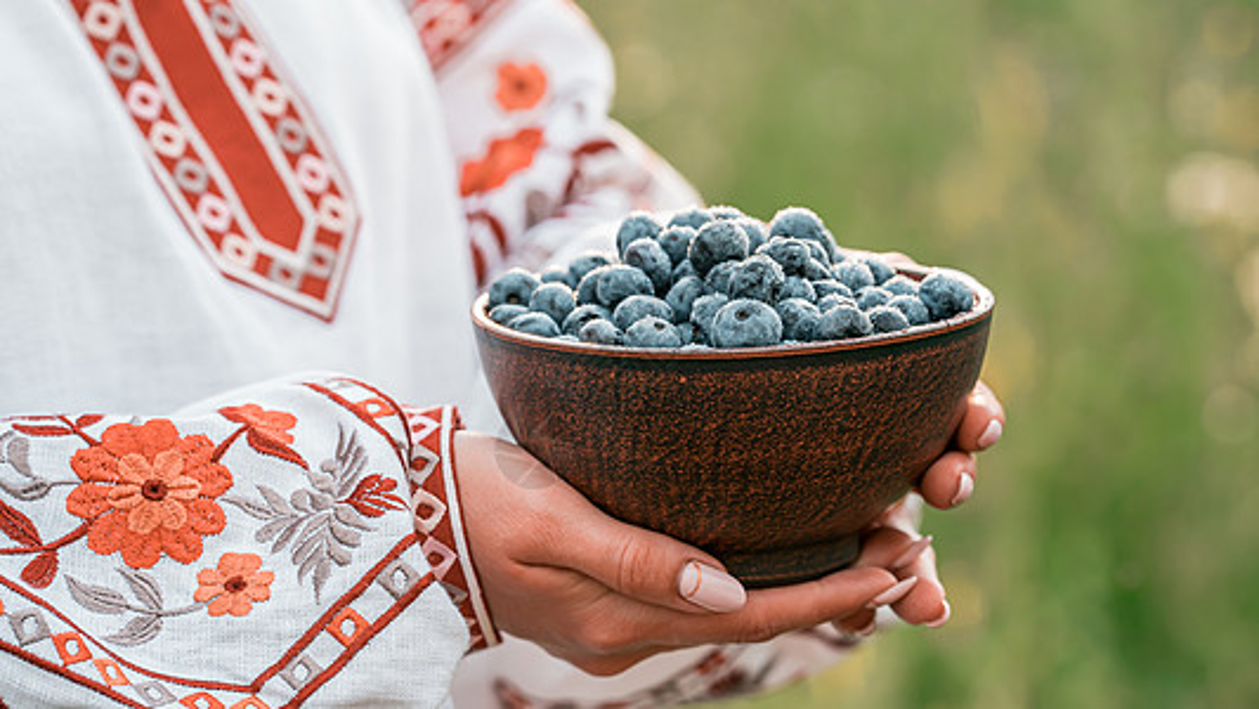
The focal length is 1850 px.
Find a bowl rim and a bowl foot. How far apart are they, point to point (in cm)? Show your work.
Bowl rim: pixel (752, 353), depth ≈ 51.6 cm
Bowl foot: pixel (792, 563), depth ≈ 57.8 cm
Offset across the image ≈ 6.8 cm
Depth offset = 57.8 - 51.6 = 6.2 cm
Distance = √(offset across the image² + depth offset²) = √(6.8² + 6.2²) = 9.2 cm
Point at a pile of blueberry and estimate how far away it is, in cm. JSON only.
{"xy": [723, 287], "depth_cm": 54.7}
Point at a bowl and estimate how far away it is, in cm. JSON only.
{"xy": [742, 431], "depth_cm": 52.7}
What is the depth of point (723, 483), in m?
0.539
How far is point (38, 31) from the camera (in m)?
0.614
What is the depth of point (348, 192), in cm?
70.0
